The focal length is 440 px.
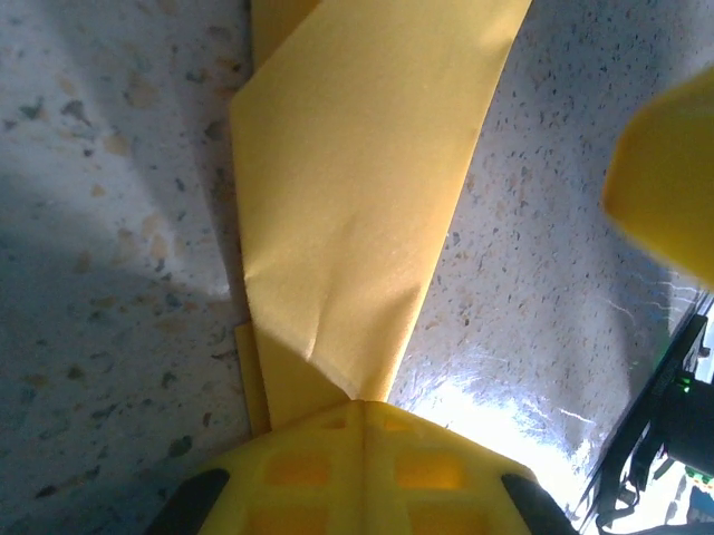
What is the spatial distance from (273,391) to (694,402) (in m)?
0.352

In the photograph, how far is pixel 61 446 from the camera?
5.6 cm

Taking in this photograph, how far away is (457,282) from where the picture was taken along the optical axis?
4.34 inches

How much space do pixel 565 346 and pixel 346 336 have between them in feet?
0.415

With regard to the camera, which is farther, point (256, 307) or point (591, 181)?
point (591, 181)

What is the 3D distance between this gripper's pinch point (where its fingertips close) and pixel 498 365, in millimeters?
61

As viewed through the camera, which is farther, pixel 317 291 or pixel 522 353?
pixel 522 353

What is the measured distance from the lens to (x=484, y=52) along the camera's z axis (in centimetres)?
9.2

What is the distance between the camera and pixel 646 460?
296 mm

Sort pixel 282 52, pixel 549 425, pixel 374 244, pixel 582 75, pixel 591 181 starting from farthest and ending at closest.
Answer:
1. pixel 549 425
2. pixel 591 181
3. pixel 582 75
4. pixel 374 244
5. pixel 282 52

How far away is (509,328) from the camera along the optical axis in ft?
0.447

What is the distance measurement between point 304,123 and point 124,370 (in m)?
0.044

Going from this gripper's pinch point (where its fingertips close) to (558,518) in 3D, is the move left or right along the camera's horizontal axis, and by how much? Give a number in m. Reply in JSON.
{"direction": "right", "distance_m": 0.024}

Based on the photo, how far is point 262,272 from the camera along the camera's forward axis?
0.068 m

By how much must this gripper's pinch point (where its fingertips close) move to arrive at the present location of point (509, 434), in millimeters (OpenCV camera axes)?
(54, 26, 63)

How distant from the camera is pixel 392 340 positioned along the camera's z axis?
9.3 cm

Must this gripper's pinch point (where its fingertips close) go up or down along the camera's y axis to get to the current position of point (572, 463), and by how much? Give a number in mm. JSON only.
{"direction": "down", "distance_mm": 68}

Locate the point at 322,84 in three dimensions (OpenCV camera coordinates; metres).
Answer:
(-0.005, -0.028, 0.066)

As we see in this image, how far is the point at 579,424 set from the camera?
0.215 meters

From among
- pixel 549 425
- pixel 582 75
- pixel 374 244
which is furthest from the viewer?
pixel 549 425

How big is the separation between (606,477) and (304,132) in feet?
1.012

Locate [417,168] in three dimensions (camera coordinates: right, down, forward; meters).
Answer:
(0.012, -0.019, 0.086)

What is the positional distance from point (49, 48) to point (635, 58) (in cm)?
18.1

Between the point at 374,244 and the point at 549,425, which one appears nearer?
the point at 374,244

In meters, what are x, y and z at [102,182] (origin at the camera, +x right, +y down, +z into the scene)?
(-0.031, -0.010, 0.052)

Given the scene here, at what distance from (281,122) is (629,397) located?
12.04 inches

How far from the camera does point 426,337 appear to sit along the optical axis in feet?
0.349
